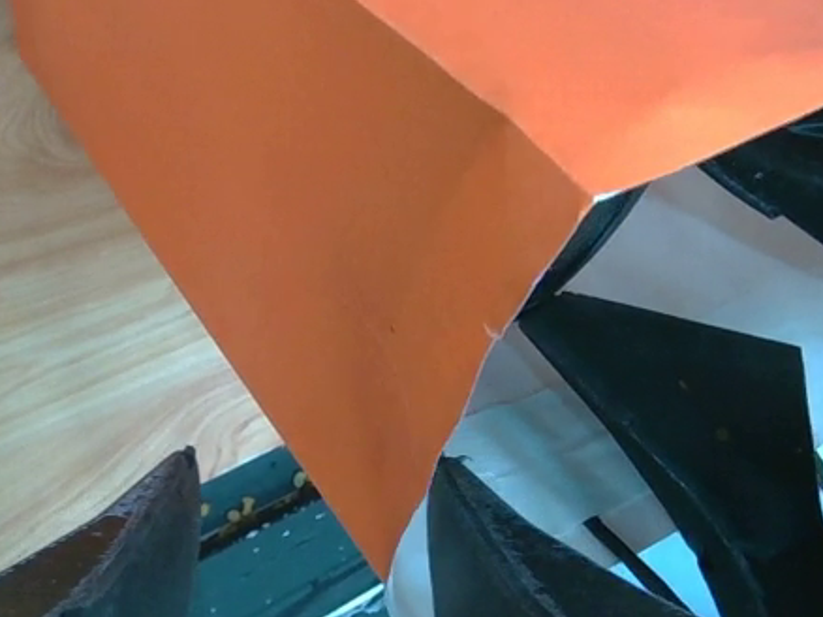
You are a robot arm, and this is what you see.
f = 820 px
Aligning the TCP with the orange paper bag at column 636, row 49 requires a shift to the right.
